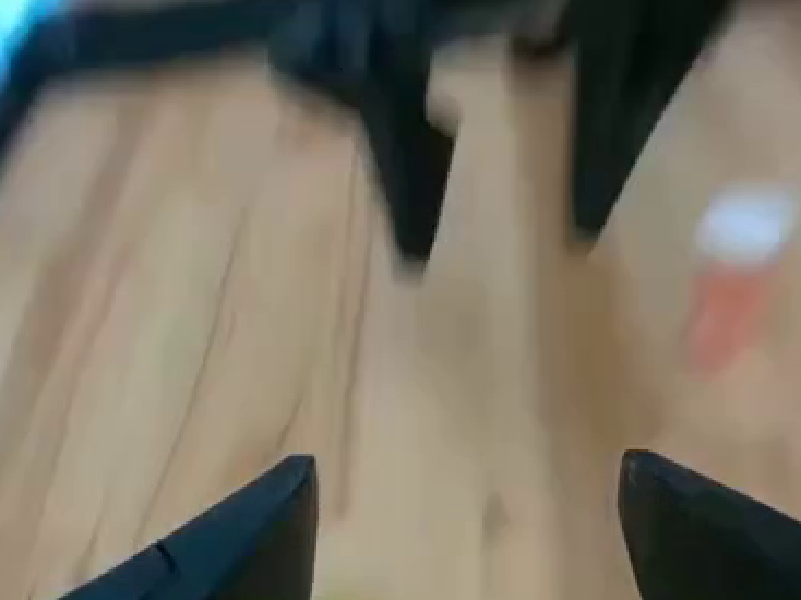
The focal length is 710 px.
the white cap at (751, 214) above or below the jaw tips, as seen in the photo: Above.
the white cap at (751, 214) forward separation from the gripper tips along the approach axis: 134 millimeters.
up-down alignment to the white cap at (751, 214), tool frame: 23 millimeters up.
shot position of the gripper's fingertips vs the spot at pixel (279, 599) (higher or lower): Higher.
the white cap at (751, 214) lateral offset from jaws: 103 millimeters right.
